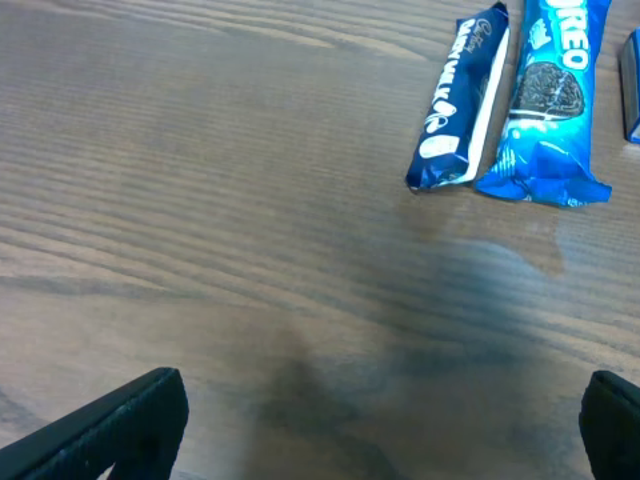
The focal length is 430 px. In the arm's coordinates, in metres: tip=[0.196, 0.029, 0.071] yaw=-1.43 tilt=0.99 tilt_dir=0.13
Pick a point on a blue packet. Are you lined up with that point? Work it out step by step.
Blue packet: pixel (447, 158)
Where the gripper would land if lowered vertically: (372, 438)
Gap right in the picture ≈ 0.033 m
Gap up in the picture ≈ 0.122 m
Picture right, in the arm's axes = (cos(yaw), sin(yaw)) = (cos(-1.43), sin(-1.43)) = (0.140, -0.990)
Picture up, in the arm's axes = (-sin(yaw), cos(yaw)) = (0.990, 0.140)
Move = gap right · picture right + gap up · picture up = 0.033 · (0.140, -0.990) + 0.122 · (0.990, 0.140) = (0.125, -0.016) m
Target = tip + move = (0.196, 0.029) + (0.125, -0.016) = (0.321, 0.013) m
Length of the move = √(0.125² + (-0.016)²) = 0.126 m
Lined up (within 0.02 m)? 0.126 ≥ 0.02, so no
